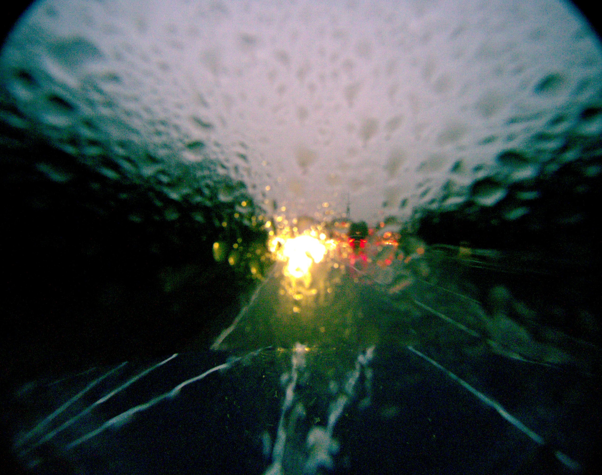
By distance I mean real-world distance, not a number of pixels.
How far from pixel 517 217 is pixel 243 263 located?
72.4 feet

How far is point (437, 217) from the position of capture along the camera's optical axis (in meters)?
27.1

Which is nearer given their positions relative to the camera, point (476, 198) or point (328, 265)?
point (328, 265)

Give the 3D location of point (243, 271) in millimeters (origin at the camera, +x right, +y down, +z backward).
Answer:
(-3016, 1596, -10808)

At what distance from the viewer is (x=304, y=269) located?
1065cm

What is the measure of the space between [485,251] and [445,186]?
12.5 meters

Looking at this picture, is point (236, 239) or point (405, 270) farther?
point (236, 239)

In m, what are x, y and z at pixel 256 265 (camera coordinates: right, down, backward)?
(-2.85, 1.64, -13.29)

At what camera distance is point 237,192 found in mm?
48195

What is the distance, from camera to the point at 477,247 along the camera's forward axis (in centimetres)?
1845

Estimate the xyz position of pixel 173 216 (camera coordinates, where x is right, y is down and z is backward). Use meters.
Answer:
(-7.01, -1.25, -11.47)

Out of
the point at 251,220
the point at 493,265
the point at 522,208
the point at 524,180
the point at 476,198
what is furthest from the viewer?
the point at 251,220

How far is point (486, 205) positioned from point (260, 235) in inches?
1180

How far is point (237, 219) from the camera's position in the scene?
36.8 m

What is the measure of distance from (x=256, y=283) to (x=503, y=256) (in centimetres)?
1655

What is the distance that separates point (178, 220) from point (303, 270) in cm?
899

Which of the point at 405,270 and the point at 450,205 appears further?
the point at 450,205

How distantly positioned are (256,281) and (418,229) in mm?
36131

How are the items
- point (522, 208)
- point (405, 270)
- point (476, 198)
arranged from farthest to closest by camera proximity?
point (476, 198) → point (522, 208) → point (405, 270)

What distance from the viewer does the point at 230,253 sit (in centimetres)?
2153

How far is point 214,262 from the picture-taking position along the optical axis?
16272mm

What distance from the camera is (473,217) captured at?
64.5 ft

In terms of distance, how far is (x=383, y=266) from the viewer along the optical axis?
11107 millimetres
